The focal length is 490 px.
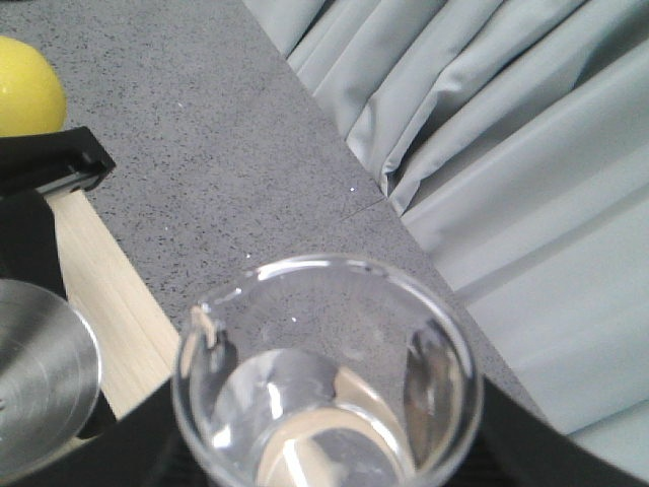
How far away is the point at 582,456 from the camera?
6.9cm

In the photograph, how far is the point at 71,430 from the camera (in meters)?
0.123

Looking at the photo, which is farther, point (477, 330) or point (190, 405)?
point (477, 330)

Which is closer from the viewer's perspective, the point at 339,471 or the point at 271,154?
the point at 339,471

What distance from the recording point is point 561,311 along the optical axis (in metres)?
0.521

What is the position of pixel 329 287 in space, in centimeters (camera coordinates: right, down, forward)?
(0.0, 1.1, 10.0)

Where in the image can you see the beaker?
[326, 375]

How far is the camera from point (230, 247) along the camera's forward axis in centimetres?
38.0

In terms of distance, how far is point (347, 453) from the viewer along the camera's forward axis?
0.102 meters

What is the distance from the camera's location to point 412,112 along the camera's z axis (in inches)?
20.12

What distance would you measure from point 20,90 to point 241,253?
187 mm

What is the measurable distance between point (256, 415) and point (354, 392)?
0.86 inches

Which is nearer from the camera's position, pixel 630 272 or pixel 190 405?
pixel 190 405

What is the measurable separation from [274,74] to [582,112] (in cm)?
31.4

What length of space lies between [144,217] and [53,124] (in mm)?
98

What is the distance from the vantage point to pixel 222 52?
0.514 m

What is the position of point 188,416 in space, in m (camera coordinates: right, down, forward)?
(-0.022, 0.029, 0.079)

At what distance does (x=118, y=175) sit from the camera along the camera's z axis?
34.9 cm
